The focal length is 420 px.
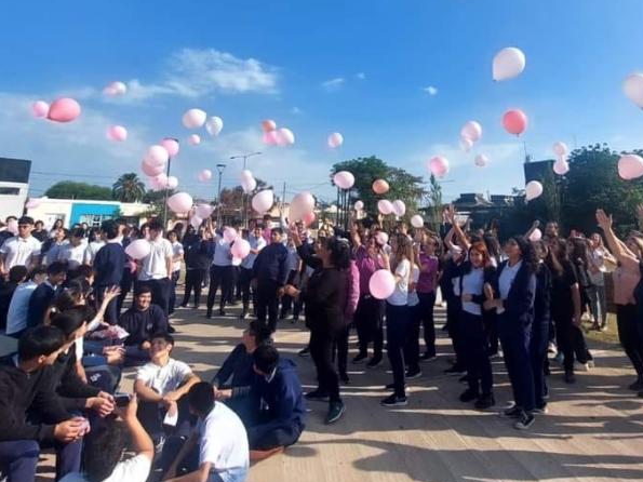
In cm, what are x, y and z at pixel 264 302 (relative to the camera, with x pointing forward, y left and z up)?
(679, 84, -94)

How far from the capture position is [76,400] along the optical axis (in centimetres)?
310

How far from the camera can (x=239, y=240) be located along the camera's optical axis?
8198 mm

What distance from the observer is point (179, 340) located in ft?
22.5

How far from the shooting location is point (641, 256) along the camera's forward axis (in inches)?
175

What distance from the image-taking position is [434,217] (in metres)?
28.9

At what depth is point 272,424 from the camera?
3.41 meters

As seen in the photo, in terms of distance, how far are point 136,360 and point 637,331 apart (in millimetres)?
5417

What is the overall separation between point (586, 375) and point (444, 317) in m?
3.76

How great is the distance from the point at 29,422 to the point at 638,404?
16.9ft

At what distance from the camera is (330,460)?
10.9ft

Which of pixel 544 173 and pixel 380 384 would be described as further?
pixel 544 173

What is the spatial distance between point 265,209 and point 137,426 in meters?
4.79

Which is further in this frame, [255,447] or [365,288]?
[365,288]

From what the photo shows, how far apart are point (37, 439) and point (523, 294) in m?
3.62

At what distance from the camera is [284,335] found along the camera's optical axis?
722 cm

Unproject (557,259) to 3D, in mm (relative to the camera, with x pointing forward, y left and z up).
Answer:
(4779, -2841, -228)

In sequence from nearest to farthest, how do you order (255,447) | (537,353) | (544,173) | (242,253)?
(255,447)
(537,353)
(242,253)
(544,173)

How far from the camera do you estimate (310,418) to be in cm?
408

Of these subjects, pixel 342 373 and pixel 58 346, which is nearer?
pixel 58 346

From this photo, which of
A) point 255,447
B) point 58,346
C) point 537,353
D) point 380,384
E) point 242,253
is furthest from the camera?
point 242,253

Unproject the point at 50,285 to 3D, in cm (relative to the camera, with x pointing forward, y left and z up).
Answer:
(474, 272, -45)

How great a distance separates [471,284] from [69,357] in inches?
137
